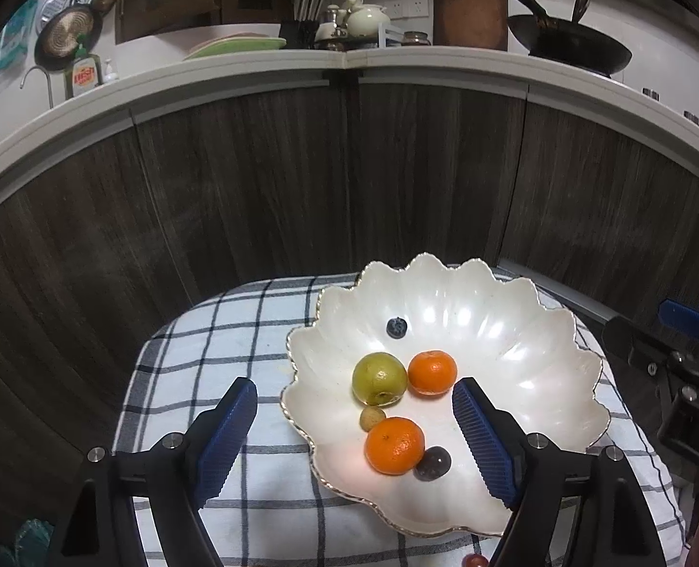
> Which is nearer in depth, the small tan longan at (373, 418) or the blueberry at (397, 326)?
That would be the small tan longan.
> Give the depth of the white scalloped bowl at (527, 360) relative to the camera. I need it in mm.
268 mm from the camera.
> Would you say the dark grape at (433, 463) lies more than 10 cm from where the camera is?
Yep.
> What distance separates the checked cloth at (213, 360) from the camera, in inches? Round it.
Looks like 12 in.
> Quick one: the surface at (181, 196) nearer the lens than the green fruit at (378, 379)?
Nope.
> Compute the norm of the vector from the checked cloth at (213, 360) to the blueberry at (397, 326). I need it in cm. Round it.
21 cm or so.
